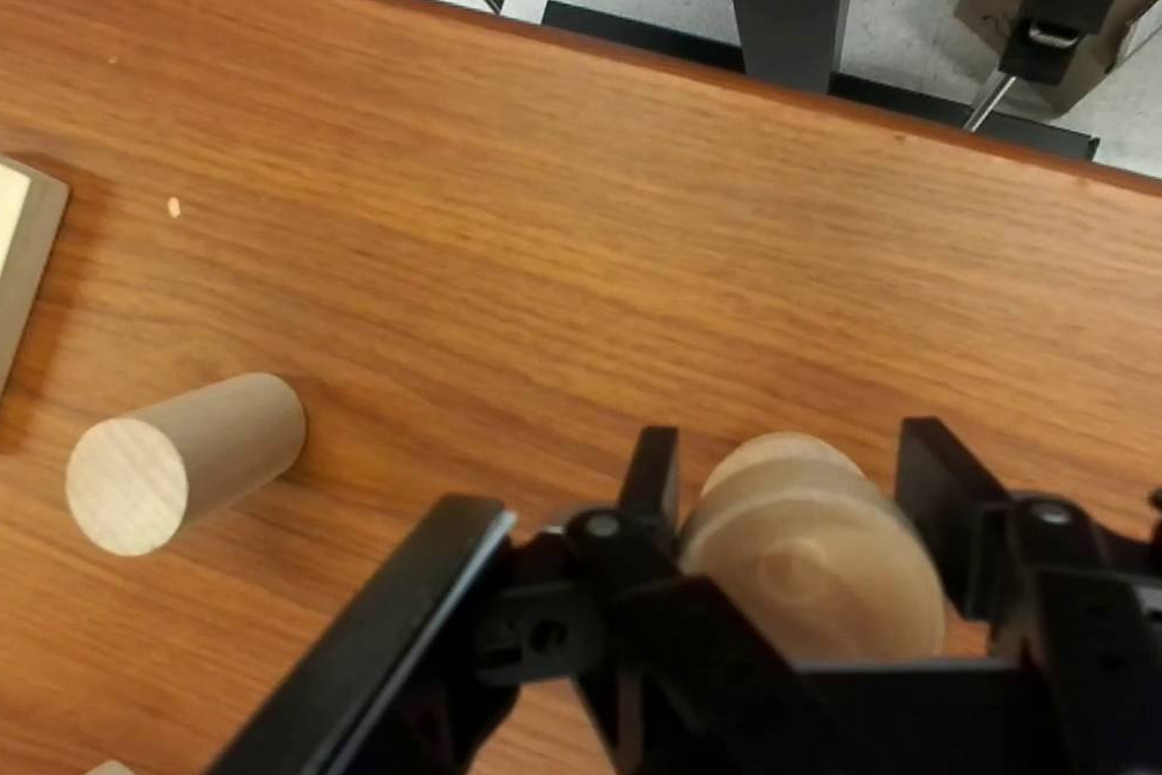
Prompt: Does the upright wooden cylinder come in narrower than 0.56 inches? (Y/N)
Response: N

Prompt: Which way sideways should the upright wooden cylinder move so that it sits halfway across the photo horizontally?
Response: right

